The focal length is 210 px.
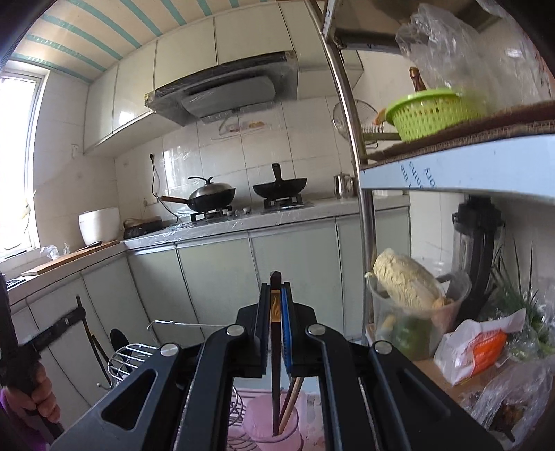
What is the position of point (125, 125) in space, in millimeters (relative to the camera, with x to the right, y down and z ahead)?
(-1025, -752, 1029)

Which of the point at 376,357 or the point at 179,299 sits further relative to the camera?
the point at 179,299

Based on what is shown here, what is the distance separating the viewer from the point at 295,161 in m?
1.412

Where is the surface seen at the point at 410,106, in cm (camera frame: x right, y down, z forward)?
(19.5, -18.8, 22.1)

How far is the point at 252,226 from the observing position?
94.3 cm

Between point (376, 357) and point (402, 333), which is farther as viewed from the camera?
point (402, 333)

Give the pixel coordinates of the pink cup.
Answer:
(273, 429)

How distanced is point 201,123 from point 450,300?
1731 mm

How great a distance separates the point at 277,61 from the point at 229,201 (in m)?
0.854

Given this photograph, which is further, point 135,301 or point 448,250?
point 135,301

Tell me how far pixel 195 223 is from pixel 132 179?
3.322 ft

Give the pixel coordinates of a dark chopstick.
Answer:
(275, 360)

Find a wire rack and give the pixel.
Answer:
(131, 357)

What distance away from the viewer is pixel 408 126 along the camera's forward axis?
24.9 centimetres

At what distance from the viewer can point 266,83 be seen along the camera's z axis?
104.4 cm

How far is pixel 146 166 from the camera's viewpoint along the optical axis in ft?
4.856

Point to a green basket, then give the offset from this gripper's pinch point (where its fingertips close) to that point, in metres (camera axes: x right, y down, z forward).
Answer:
(429, 112), offset (0.212, -0.208, 0.073)

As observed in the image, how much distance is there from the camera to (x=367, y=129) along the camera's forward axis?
16.78 inches

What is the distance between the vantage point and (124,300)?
0.938m

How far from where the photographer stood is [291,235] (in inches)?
37.20

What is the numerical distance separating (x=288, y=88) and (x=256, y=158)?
0.551 meters
